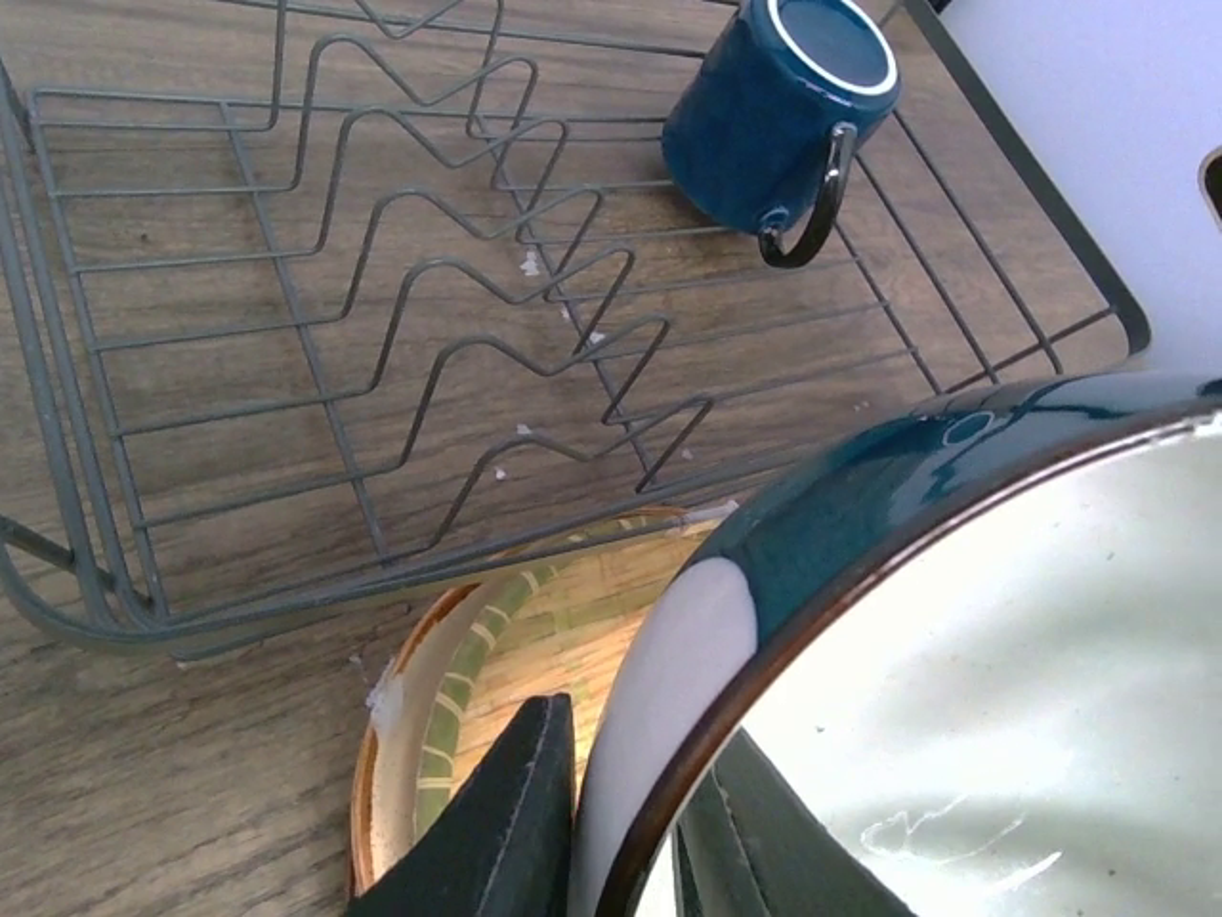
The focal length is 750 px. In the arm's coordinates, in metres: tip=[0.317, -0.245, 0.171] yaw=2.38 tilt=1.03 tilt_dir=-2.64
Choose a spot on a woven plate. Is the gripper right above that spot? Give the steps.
Woven plate: pixel (548, 629)
Where the gripper would land: (623, 737)
Error right in the picture ~ 0.035 m (measured parallel to the ground, though from here the point appears left of the landing spot)
Error up in the picture ~ 0.054 m
Picture right, in the arm's axes = (cos(yaw), sin(yaw)) = (cos(2.38), sin(2.38)) = (-0.724, 0.690)
Picture up, in the arm's axes = (-sin(yaw), cos(yaw)) = (-0.690, -0.724)
Move = error right * picture right + error up * picture up = 0.035 * (-0.724, 0.690) + 0.054 * (-0.690, -0.724) = (-0.063, -0.015) m
Goal = tip + move = (0.317, -0.245) + (-0.063, -0.015) = (0.254, -0.260) m
Distance to move = sqrt((-0.063)**2 + (-0.015)**2) = 0.065 m
Lined up (within 0.02 m)? 0.065 >= 0.02, so no
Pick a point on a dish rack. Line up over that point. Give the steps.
Dish rack: pixel (379, 316)
Where the gripper would land: (623, 737)
Error right in the picture ~ -0.029 m
Error up in the picture ~ 0.180 m
Picture right, in the arm's axes = (cos(yaw), sin(yaw)) = (cos(2.38), sin(2.38)) = (-0.724, 0.690)
Picture up, in the arm's axes = (-sin(yaw), cos(yaw)) = (-0.690, -0.724)
Move = error right * picture right + error up * picture up = -0.029 * (-0.724, 0.690) + 0.180 * (-0.690, -0.724) = (-0.103, -0.150) m
Goal = tip + move = (0.317, -0.245) + (-0.103, -0.150) = (0.214, -0.395) m
Distance to move = sqrt((-0.103)**2 + (-0.150)**2) = 0.182 m
Lined up already (within 0.02 m)? 0.182 >= 0.02, so no
